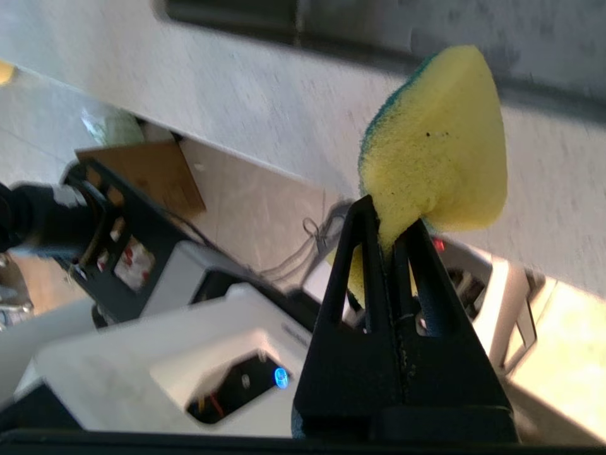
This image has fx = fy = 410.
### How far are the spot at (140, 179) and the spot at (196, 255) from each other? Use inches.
46.5 in.

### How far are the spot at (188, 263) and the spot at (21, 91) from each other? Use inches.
92.2 in.

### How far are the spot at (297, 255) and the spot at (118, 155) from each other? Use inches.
28.7 in.

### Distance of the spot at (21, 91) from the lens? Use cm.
226.3 cm.

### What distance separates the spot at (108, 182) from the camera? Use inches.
21.8 in.

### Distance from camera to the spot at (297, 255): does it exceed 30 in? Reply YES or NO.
YES.

